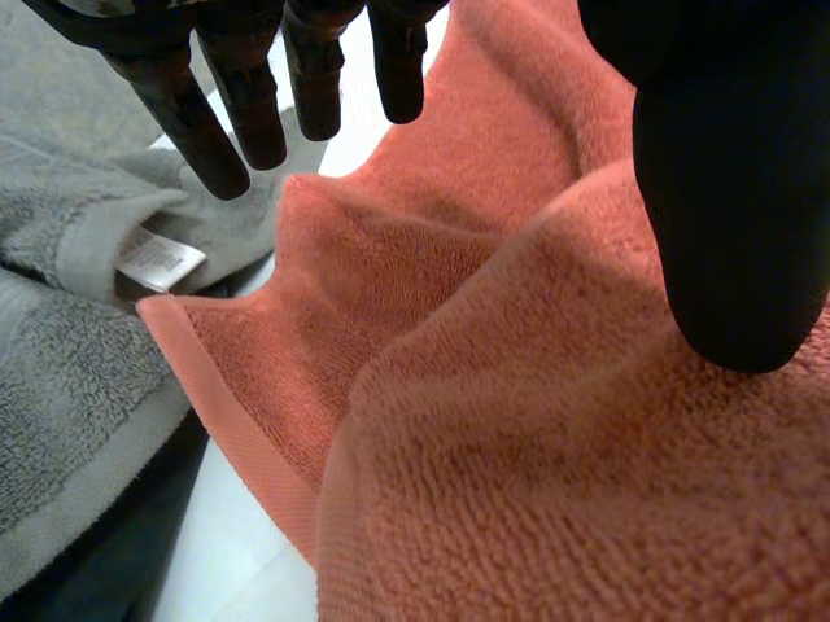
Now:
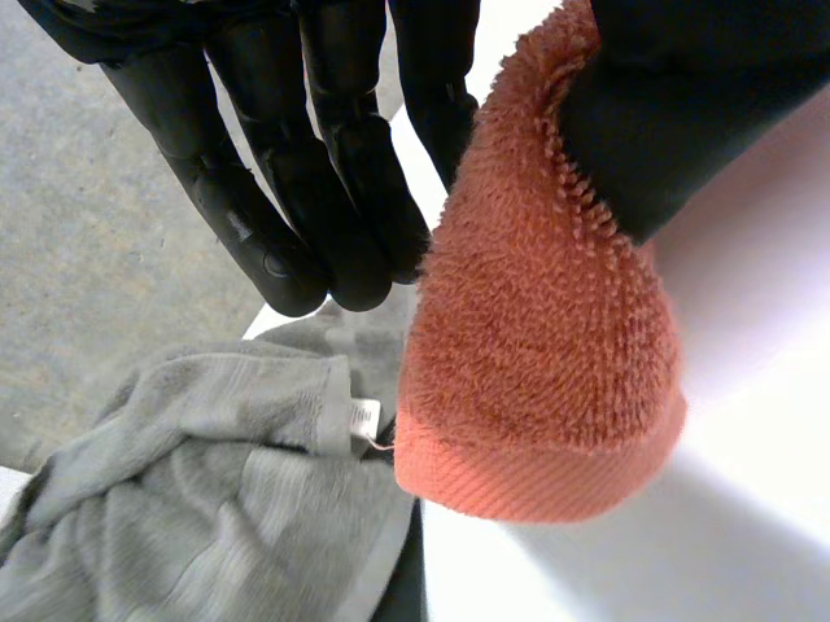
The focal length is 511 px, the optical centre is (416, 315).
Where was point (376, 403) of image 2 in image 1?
[198, 253]
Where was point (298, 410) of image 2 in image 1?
[40, 208]
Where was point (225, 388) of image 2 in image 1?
out of view
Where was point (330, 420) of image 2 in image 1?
[87, 238]
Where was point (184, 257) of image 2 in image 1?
[41, 48]
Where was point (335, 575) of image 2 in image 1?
[32, 471]
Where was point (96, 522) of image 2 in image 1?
out of view
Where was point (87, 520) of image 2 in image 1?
out of view
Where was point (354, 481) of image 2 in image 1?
[104, 338]
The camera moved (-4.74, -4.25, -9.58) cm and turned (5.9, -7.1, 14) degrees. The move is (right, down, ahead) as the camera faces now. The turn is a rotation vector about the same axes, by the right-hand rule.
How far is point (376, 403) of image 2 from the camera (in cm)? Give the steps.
Same point in image 1: (198, 253)
Lens distortion: small
Corrected for the turn = (198, 253) rotated by (-5.9, 7.1, -14) degrees = (268, 351)
Shift in x = 268 - 376 = -108 px
Pixels from centre = 268 - 416 = -148 px
Depth = (focal length * move right - pixels from centre * move ahead) / shift = (511 * (-4.74) - (-148) * (-9.58)) / (-108) = (-2422.14 - 1417.84) / (-108) = -3839.98 / (-108) = 35.6 cm
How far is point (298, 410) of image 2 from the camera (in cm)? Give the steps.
Same point in image 1: (40, 208)
Lens distortion: small
Corrected for the turn = (40, 208) rotated by (-5.9, 7.1, -14) degrees = (125, 346)
Shift in x = 125 - 298 = -173 px
Pixels from centre = 125 - 416 = -291 px
Depth = (focal length * move right - pixels from centre * move ahead) / shift = (511 * (-4.74) - (-291) * (-9.58)) / (-173) = (-2422.14 - 2787.78) / (-173) = -5209.92 / (-173) = 30.1 cm
